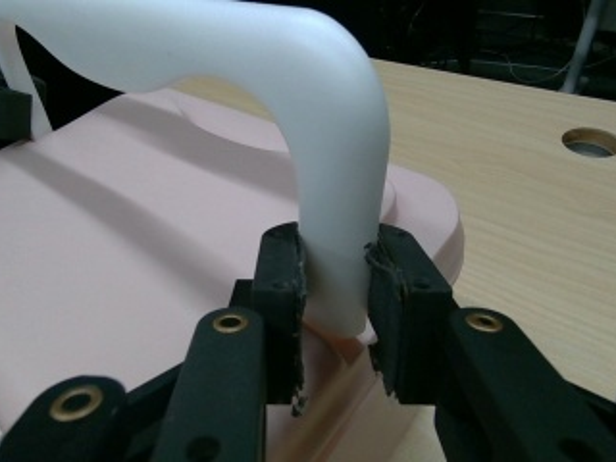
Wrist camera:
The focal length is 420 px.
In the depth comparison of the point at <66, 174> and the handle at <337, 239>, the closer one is the handle at <337, 239>.
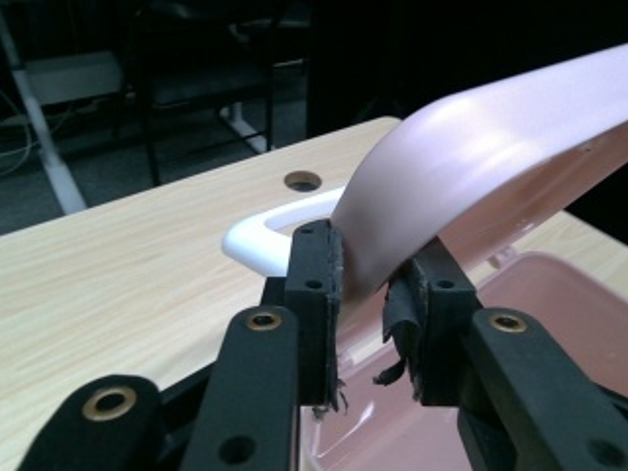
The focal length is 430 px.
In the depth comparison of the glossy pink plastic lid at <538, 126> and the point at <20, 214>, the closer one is the glossy pink plastic lid at <538, 126>.
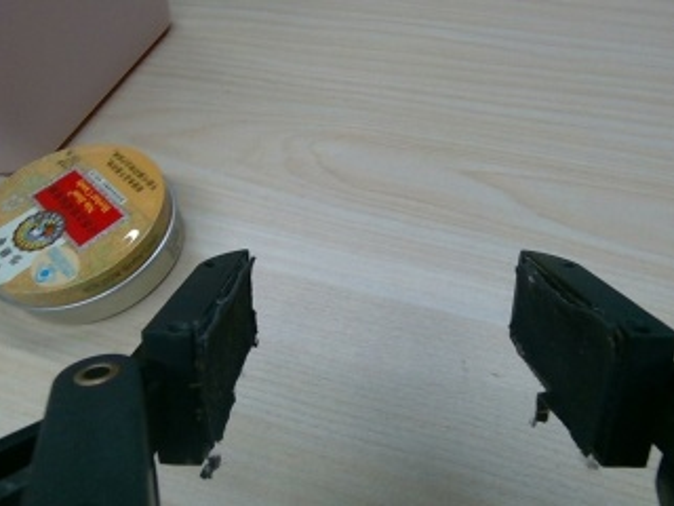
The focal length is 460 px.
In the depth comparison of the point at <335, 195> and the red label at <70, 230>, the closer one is the red label at <70, 230>.
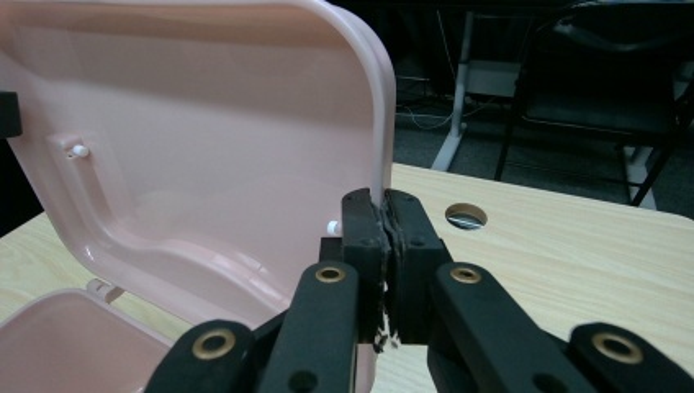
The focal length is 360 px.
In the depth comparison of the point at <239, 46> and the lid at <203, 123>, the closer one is the point at <239, 46>.
